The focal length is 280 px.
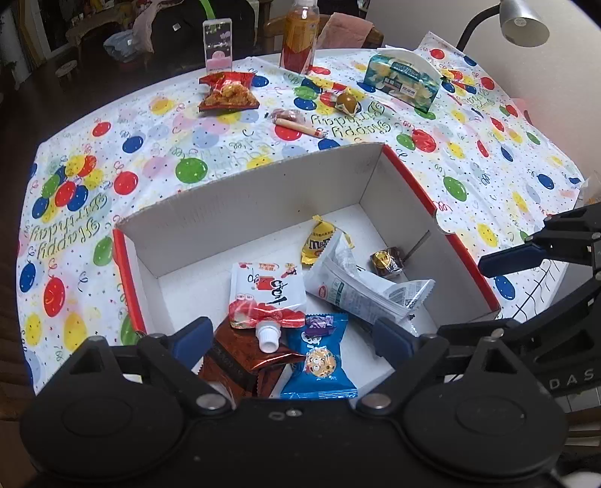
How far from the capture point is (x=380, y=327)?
0.130 m

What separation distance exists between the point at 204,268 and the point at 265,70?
44.9 cm

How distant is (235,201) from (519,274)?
1.424 feet

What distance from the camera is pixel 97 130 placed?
39.0cm

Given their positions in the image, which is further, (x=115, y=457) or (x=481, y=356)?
(x=481, y=356)

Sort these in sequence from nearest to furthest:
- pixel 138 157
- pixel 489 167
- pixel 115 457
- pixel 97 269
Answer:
pixel 115 457 < pixel 97 269 < pixel 138 157 < pixel 489 167

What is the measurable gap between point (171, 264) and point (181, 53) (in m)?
1.816

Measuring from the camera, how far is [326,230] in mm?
290

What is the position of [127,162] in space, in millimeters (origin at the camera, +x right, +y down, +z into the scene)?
(-258, -142, 358)

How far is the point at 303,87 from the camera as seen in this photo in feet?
1.580

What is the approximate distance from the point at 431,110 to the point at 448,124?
0.175ft

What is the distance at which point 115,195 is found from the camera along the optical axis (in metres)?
0.330

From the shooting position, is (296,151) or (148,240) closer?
(148,240)

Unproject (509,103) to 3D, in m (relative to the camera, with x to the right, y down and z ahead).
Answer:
(0.640, -0.454, 0.556)

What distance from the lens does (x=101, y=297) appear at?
26.6 centimetres

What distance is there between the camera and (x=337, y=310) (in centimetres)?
29.1

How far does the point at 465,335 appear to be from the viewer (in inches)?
5.31

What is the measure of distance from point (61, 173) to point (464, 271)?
59.0 cm

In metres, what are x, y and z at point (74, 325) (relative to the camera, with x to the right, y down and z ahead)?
(-0.259, 0.082, 0.245)

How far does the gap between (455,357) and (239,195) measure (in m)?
0.218

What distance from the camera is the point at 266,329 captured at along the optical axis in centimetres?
21.9

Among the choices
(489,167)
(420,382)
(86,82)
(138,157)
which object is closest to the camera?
(420,382)

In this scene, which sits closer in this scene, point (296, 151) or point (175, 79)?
point (296, 151)
